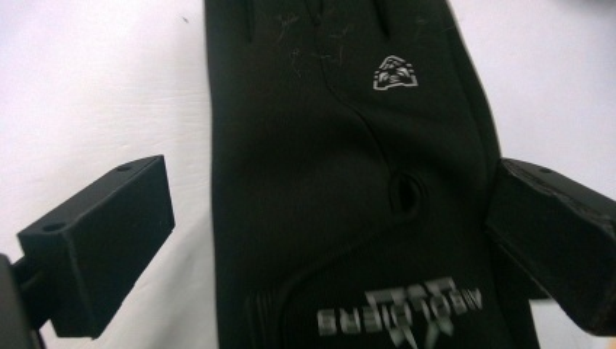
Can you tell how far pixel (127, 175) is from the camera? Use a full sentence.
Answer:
From the viewpoint of this photo, pixel (127, 175) is 6.9 cm away.
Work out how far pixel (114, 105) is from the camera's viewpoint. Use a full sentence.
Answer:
Measured from the camera, pixel (114, 105) is 12.9 cm away.
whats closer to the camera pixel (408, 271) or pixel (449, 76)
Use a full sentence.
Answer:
Of pixel (449, 76) and pixel (408, 271), the one nearer the lens is pixel (408, 271).
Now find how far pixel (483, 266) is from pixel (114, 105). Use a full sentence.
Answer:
A straight line from pixel (114, 105) to pixel (483, 266) would be 14.7 cm long.
